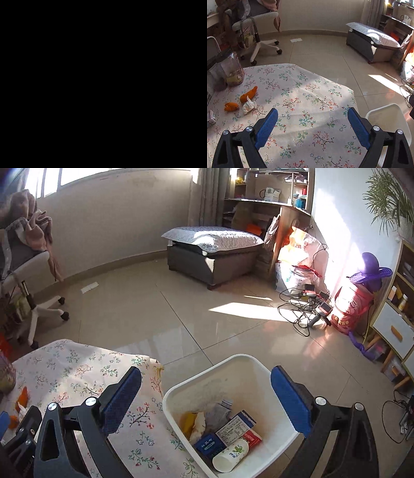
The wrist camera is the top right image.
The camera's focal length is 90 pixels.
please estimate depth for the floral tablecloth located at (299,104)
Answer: It's roughly 29.6 centimetres from the lens.
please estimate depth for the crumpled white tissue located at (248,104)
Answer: It's roughly 25.8 centimetres from the lens.
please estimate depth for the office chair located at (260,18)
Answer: It's roughly 61.6 centimetres from the lens.
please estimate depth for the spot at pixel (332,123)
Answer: It's roughly 24.6 centimetres from the lens.
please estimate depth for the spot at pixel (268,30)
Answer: It's roughly 144.2 centimetres from the lens.
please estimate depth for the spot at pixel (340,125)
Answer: It's roughly 23.9 centimetres from the lens.
